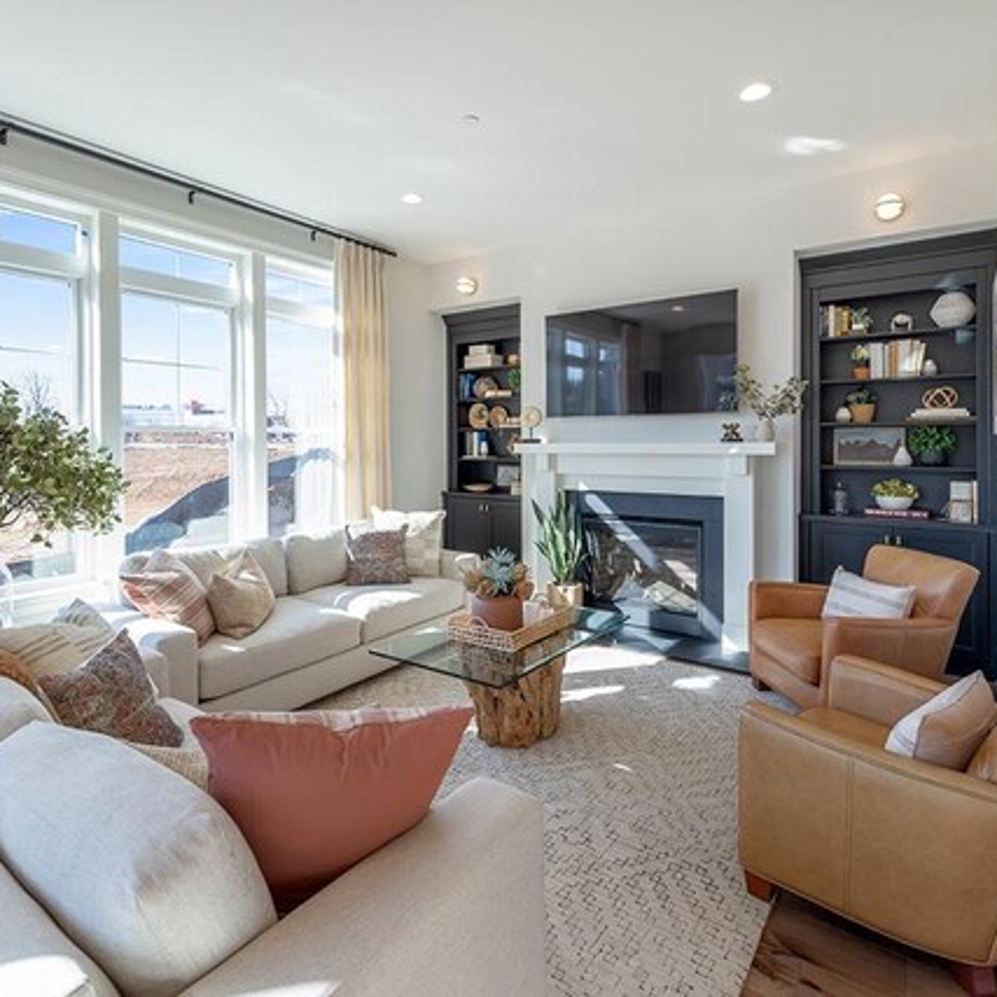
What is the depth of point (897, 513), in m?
3.955
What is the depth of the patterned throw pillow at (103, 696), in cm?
173.1
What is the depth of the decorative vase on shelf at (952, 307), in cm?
377.1
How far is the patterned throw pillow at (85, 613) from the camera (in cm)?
229.1
